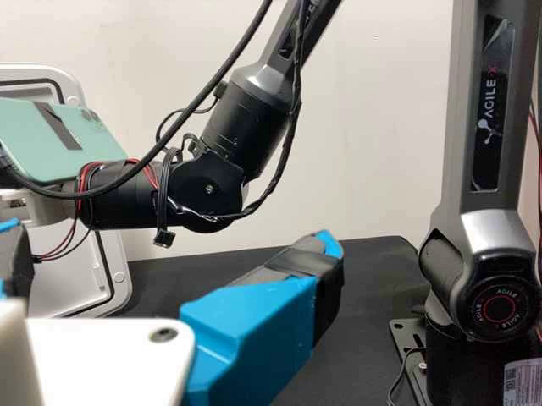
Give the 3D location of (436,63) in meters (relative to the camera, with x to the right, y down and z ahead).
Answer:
(0.302, -0.255, 0.691)

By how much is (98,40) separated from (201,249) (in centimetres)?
42.1

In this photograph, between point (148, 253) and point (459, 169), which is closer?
point (459, 169)

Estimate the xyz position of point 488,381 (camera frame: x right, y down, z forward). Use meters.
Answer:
(0.169, 0.137, 0.297)

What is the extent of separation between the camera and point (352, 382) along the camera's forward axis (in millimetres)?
388

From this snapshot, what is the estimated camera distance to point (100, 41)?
2.132 feet

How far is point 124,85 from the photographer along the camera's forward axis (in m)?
0.67

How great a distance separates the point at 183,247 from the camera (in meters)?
0.78

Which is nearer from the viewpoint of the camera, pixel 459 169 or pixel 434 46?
pixel 459 169

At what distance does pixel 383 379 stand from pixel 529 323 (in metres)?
0.17

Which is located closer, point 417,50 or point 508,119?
point 508,119

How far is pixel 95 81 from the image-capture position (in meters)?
0.67

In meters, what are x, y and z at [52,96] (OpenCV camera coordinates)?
(-0.276, -0.138, 0.489)

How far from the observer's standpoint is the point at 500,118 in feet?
0.84

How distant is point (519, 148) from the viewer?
0.852 feet

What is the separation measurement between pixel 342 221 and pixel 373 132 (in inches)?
7.18

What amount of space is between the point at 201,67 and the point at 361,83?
28.7 centimetres

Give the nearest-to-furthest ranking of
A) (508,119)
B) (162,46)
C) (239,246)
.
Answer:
(508,119), (162,46), (239,246)

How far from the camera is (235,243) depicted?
2.536ft

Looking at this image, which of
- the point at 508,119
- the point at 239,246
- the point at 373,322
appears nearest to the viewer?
the point at 508,119

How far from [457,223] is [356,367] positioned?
0.21 m

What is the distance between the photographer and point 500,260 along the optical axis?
0.837ft

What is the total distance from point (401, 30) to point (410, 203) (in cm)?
31.7
